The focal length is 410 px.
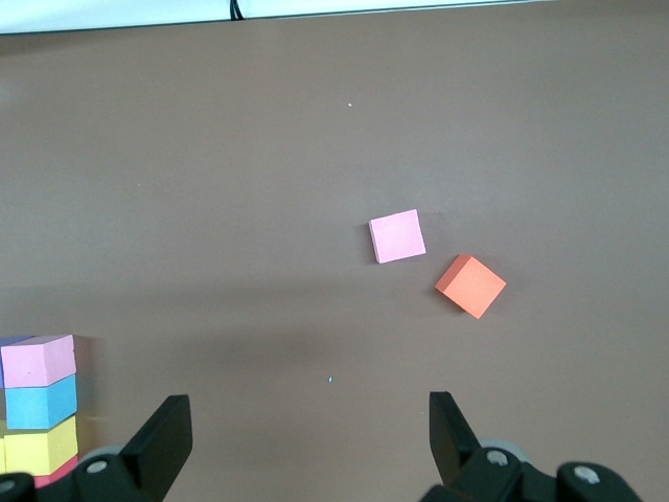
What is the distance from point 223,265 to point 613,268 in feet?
1.885

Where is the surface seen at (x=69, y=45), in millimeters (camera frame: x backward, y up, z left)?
(-610, 315, 407)

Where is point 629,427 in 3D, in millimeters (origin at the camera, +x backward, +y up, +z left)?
(-591, -257, -432)

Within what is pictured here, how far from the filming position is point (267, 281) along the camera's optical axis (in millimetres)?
608

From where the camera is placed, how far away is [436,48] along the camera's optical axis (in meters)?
0.585

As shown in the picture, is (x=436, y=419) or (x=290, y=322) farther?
(x=290, y=322)

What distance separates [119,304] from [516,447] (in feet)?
2.099

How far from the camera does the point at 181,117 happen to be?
60.5cm

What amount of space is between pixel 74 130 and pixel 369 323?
1.763 ft

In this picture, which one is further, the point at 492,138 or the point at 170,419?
the point at 492,138

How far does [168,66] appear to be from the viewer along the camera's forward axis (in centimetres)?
60.4

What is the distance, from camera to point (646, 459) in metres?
0.591

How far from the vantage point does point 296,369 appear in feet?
2.004

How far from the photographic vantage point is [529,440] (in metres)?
0.599

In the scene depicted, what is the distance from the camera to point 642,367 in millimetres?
587

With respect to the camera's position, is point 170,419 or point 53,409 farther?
point 53,409

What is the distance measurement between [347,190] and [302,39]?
23.3cm

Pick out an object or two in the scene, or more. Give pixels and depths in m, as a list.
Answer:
- orange cube (470, 287): 0.537 m
- pink cube (398, 236): 0.540 m
